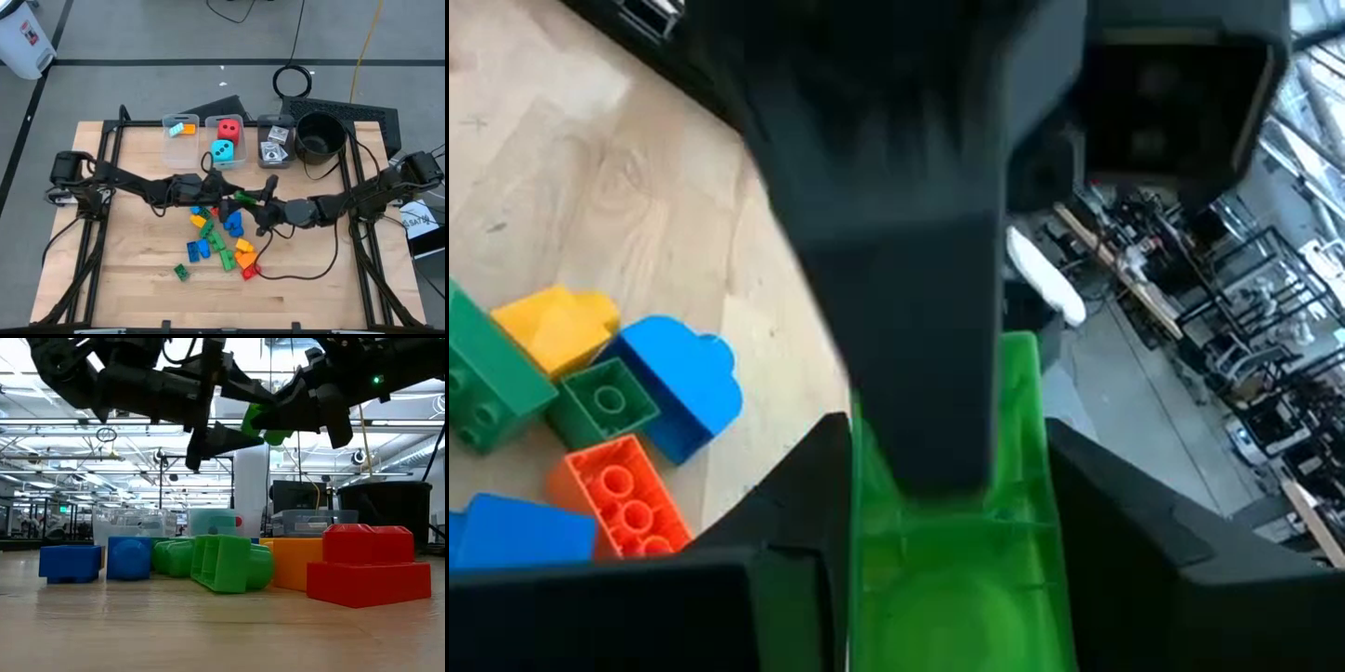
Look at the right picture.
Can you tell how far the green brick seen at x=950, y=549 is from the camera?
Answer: 0.09 metres
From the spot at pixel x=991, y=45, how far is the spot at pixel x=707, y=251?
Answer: 0.35 metres
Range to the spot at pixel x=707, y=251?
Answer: 0.40 metres
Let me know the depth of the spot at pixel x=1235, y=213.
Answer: 4.92 metres
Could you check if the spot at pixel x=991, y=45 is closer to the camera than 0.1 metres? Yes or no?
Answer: Yes
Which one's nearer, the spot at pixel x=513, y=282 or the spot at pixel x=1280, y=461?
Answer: The spot at pixel x=513, y=282
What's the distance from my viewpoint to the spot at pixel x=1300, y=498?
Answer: 2.15 metres
